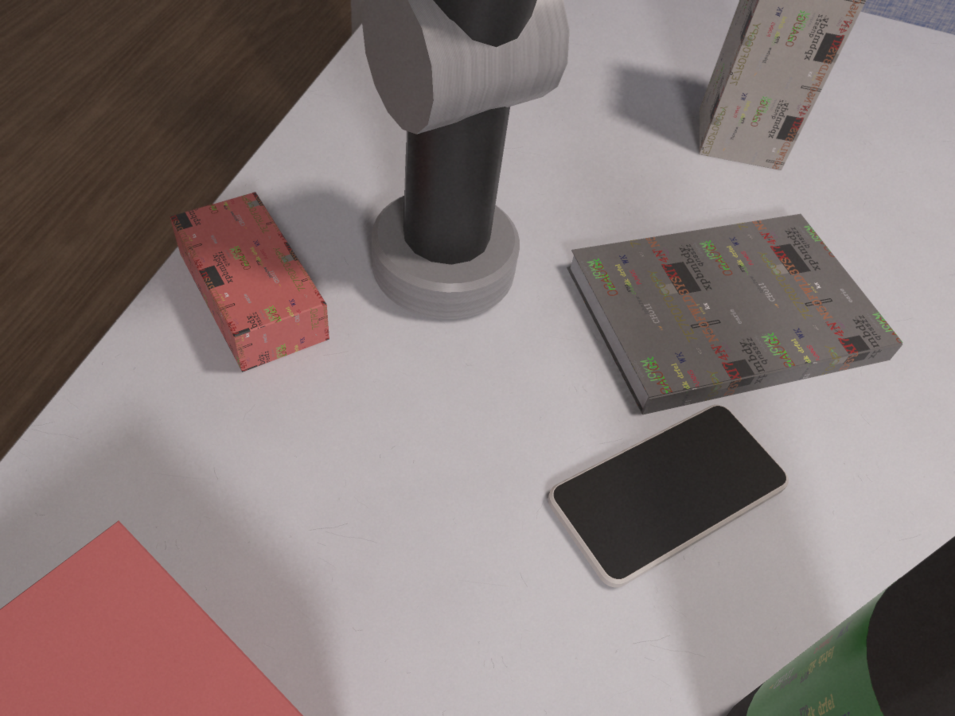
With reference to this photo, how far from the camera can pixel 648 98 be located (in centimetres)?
73.4

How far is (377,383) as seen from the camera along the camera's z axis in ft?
1.66

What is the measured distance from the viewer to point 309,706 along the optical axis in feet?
1.26

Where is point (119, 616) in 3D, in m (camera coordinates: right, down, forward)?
(-0.142, 0.102, 0.315)

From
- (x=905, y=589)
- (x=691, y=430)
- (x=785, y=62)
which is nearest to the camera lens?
(x=905, y=589)

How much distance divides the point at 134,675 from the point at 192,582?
11.6cm

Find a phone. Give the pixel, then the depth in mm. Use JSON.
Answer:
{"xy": [665, 493], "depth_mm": 468}

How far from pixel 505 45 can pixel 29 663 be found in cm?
34.7

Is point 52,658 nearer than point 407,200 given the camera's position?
Yes

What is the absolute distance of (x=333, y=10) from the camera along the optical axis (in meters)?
2.49

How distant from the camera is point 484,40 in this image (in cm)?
39.8

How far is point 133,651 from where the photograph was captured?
0.31 meters

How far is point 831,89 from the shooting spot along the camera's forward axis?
2.539 ft

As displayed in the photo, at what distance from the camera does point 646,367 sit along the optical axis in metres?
0.51

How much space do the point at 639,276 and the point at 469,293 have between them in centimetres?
12.7

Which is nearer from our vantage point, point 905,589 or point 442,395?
point 905,589

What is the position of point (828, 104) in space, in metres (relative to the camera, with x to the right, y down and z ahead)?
(0.334, -0.241, 0.757)

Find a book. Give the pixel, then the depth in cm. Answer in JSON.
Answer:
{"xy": [727, 311], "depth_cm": 54.9}

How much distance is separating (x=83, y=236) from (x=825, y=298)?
66.70 inches
